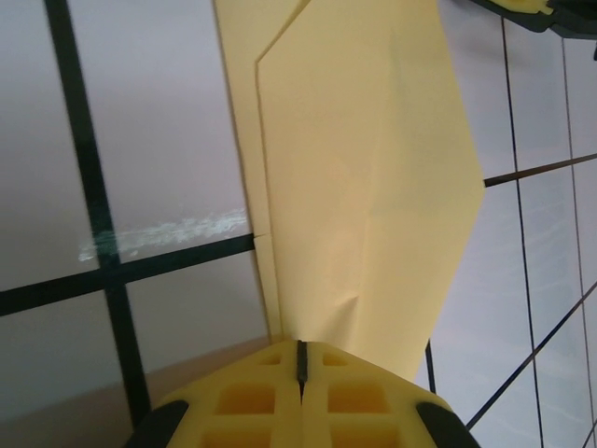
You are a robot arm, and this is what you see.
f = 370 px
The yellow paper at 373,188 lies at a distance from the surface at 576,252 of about 22.6 centimetres.
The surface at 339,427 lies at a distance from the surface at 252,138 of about 6.5 centimetres.
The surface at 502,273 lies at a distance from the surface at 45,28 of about 19.5 centimetres.
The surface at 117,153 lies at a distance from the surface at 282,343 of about 5.5 centimetres.
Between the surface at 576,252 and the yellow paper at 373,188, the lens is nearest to the yellow paper at 373,188.
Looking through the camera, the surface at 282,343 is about 8.8 centimetres away.
